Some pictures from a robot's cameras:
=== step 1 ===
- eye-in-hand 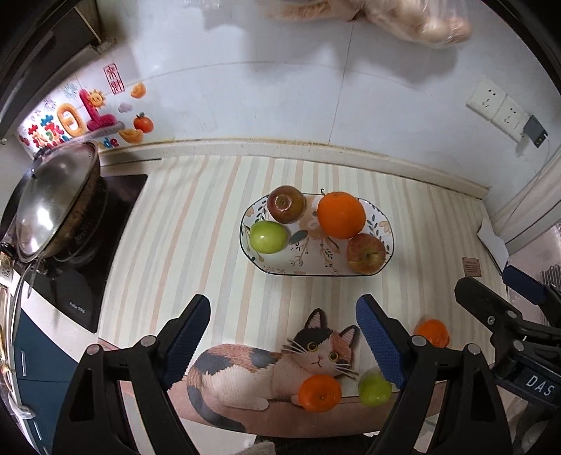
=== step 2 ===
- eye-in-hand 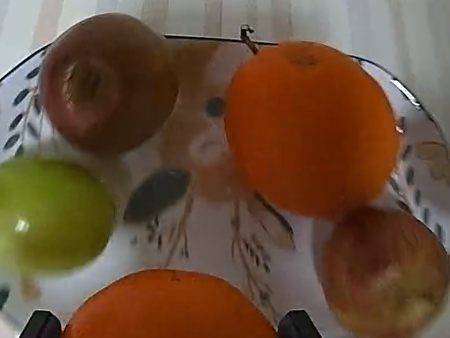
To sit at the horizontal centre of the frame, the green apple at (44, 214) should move right.
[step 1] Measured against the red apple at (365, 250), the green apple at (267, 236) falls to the left in the image.
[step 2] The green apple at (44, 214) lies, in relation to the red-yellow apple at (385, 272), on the left side of it in the image.
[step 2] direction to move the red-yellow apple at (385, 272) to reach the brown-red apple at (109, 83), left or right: left
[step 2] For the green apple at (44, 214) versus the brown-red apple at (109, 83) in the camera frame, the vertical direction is down.
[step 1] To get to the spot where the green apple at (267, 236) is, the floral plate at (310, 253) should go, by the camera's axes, 7.1 cm left, 3.0 cm up and 4.4 cm back.
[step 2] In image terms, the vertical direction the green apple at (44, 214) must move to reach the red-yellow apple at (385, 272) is down.
